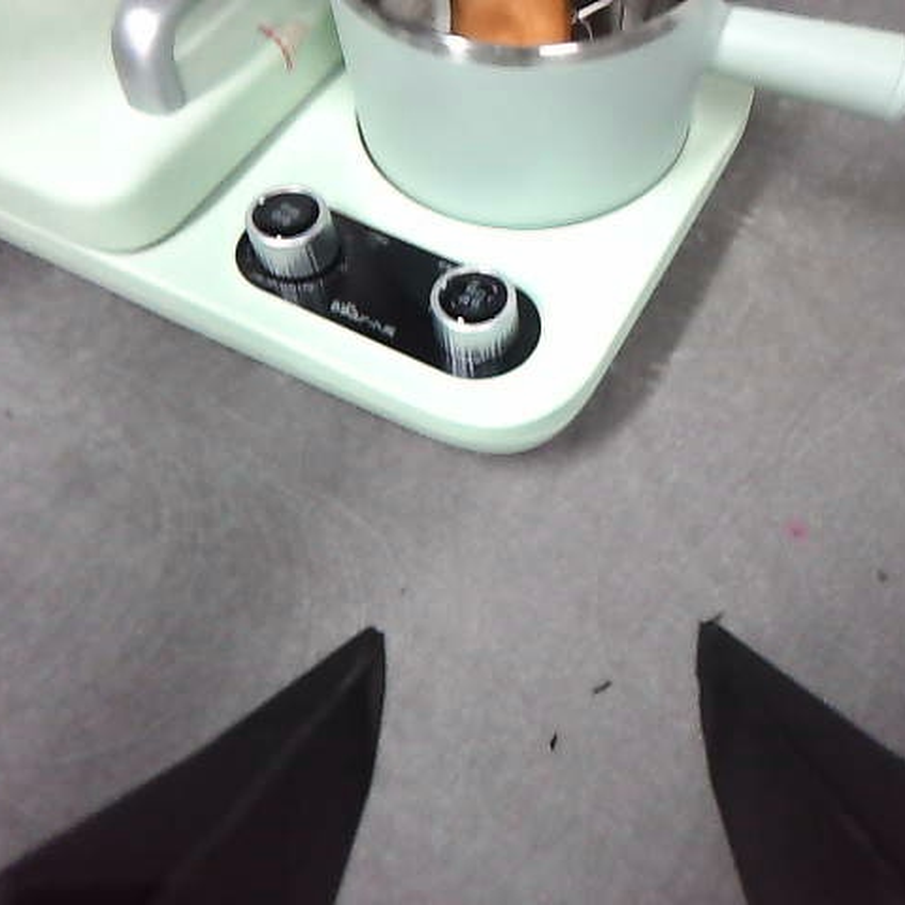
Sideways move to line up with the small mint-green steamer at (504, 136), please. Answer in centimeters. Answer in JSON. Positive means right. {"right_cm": -1.3}
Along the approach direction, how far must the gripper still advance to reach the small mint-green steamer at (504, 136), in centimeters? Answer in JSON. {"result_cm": 23.9}
